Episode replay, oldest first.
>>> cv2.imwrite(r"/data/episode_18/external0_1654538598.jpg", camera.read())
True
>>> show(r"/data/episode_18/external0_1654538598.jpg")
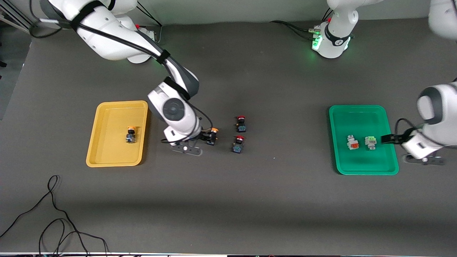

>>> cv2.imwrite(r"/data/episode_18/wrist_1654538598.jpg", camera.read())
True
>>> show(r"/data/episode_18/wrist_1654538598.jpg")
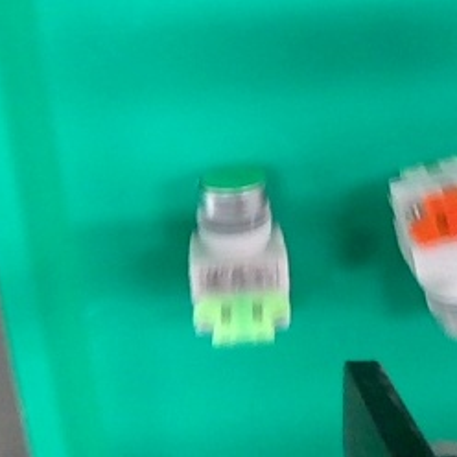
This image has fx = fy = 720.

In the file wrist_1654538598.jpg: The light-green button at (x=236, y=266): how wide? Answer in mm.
The true width of the light-green button at (x=236, y=266) is 37 mm.
